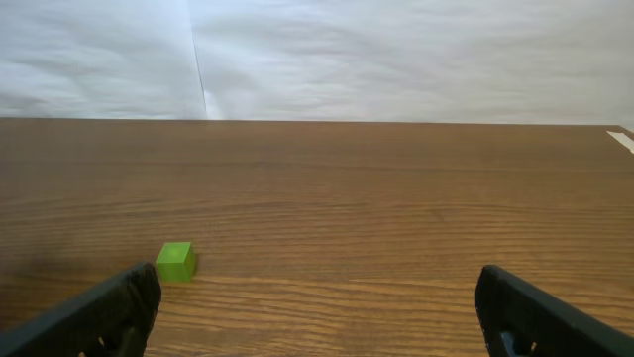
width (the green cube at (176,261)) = 1.4 inches
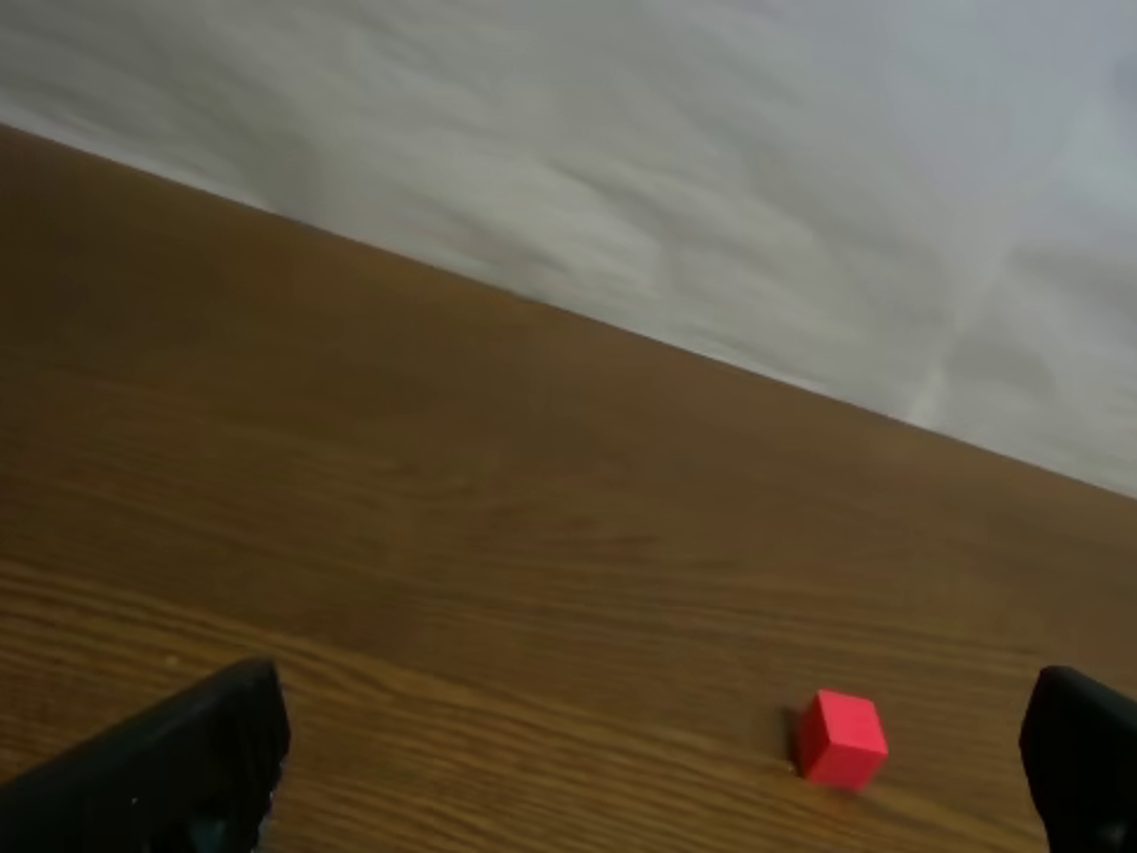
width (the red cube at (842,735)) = 1.5 inches
